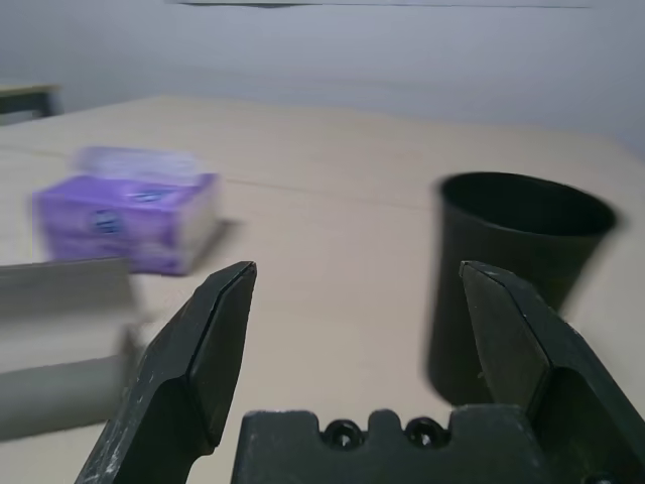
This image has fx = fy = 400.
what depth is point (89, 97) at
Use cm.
Looks like 133.9 centimeters.
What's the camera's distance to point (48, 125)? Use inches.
31.1 inches.
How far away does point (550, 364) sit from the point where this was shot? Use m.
Estimated at 0.078 meters.
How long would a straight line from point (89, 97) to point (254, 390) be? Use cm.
It's about 145.6 centimeters.
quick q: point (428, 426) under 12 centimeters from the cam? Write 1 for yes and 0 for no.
1
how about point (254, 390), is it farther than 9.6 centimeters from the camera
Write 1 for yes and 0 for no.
1
